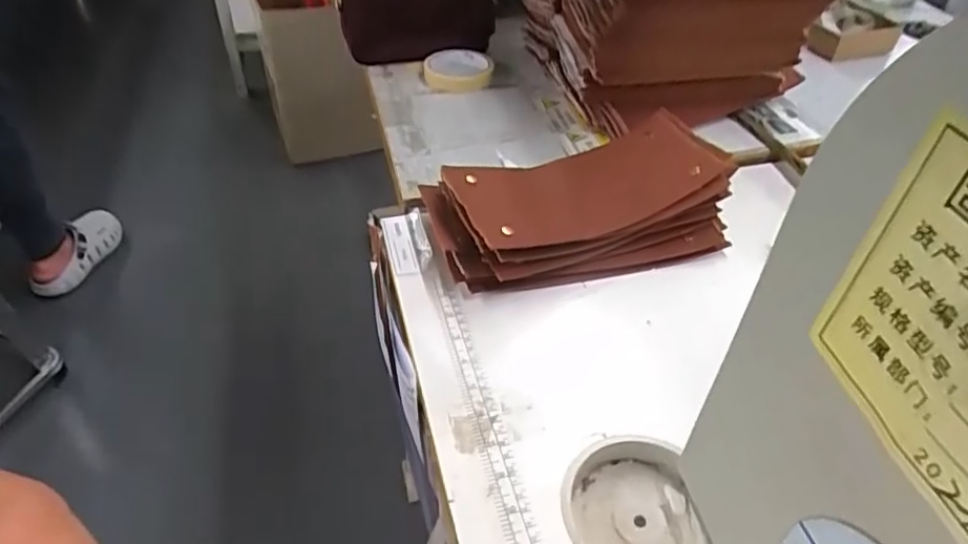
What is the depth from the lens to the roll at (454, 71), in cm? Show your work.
Edges: (423, 70), (493, 70)
Actual size across the line of sight ~ 9.2 cm
Size in the image = 493 - 423 = 70 px
Focal length ~ 640 px
Distance from the camera = focal length * actual size / size in the image = 640 * 9.2 / 70 = 84.1 cm
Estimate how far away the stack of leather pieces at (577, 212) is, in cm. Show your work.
Edges: (437, 242), (737, 166)
Actual size across the line of sight ~ 28.9 cm
Size in the image = sqrt((737 - 437)**2 + (242 - 166)**2) = 309 px
Distance from the camera = focal length * actual size / size in the image = 640 * 28.9 / 309 = 59.9 cm
